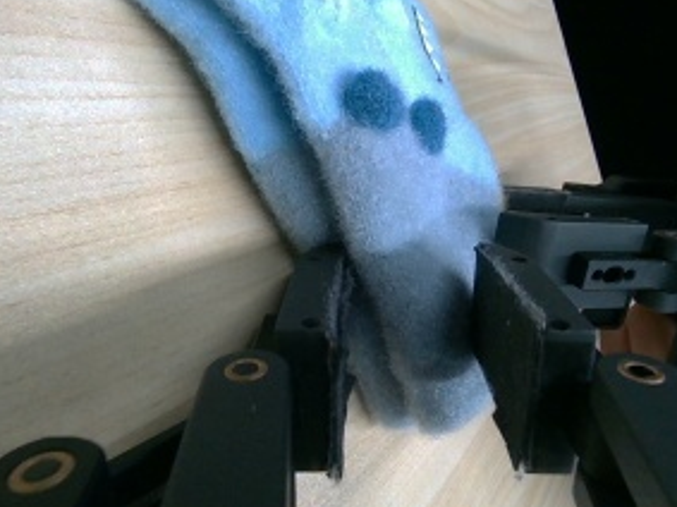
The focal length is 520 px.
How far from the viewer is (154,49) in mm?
92

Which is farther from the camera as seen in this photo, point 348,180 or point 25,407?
point 348,180

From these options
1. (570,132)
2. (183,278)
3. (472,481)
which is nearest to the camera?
(183,278)

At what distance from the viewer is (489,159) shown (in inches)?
5.39

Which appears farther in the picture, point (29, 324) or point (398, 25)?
point (398, 25)

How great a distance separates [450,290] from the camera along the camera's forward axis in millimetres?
111

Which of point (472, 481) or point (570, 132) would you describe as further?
point (570, 132)

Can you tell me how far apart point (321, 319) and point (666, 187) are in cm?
16.9

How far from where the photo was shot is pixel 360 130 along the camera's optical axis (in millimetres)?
101

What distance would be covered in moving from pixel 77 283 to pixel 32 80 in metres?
0.03

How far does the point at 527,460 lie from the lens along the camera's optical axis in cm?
7.5

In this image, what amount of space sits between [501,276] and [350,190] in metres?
0.03

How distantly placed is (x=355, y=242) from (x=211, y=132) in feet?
0.11

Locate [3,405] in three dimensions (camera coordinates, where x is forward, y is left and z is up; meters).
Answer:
(0.065, 0.041, -0.018)

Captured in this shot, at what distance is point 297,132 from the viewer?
3.89 inches

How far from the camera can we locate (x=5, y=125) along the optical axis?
0.07m

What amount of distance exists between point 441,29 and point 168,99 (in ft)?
0.44

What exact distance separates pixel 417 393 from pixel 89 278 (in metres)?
0.07

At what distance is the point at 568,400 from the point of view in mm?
70

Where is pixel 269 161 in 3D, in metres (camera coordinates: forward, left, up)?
(0.098, 0.013, 0.017)

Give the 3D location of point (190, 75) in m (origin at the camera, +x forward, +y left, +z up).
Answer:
(0.097, 0.027, 0.033)

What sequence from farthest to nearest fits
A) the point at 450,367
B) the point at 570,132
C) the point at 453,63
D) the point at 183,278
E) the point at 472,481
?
the point at 570,132 > the point at 453,63 > the point at 472,481 > the point at 450,367 > the point at 183,278

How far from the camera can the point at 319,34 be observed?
0.10m
